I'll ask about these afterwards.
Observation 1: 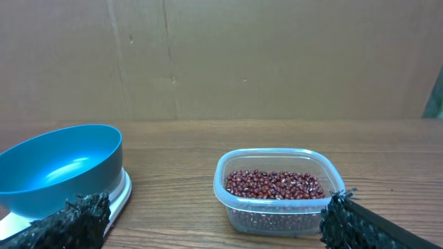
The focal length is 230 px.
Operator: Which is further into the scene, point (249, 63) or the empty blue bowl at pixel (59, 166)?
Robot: point (249, 63)
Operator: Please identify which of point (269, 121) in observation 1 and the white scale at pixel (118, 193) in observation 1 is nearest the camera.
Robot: the white scale at pixel (118, 193) in observation 1
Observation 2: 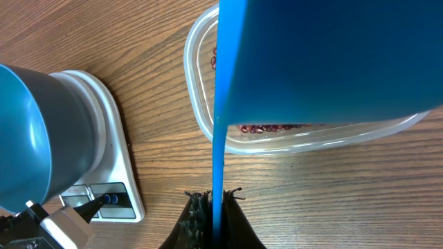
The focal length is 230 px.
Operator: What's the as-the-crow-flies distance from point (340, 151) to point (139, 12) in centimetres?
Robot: 27.4 cm
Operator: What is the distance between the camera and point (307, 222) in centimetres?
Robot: 23.1 cm
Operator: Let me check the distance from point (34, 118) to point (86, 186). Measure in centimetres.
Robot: 11.6 cm
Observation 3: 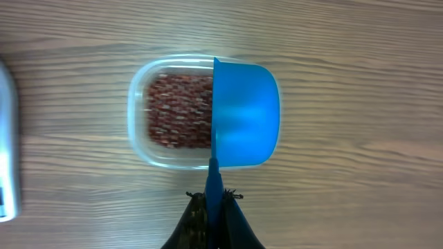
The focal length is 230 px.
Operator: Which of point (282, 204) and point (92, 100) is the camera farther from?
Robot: point (282, 204)
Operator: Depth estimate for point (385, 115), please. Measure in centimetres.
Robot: 34.2 cm
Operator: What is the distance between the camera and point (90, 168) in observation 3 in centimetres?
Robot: 29.2 cm
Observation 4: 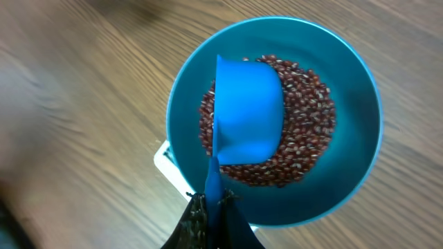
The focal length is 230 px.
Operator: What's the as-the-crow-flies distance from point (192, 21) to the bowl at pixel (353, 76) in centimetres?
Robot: 22.3 cm
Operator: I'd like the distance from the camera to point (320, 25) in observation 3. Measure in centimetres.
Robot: 31.3 cm
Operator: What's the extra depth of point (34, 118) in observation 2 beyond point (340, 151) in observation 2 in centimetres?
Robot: 9.3 cm
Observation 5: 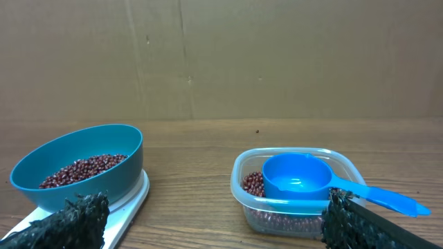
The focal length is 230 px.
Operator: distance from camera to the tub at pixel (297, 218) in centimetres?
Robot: 25.9 cm
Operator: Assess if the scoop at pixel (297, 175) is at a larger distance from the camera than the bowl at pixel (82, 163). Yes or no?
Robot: no
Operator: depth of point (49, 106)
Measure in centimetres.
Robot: 71.5 cm
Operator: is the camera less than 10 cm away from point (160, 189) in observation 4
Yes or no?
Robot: no
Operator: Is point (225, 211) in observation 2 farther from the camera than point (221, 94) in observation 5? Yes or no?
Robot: no
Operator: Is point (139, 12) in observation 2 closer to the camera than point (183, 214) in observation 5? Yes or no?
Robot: yes
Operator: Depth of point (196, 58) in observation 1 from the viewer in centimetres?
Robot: 58.3 cm
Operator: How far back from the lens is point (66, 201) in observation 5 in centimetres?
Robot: 25.6 cm
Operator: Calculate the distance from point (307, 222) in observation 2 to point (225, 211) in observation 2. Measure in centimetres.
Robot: 19.5 cm
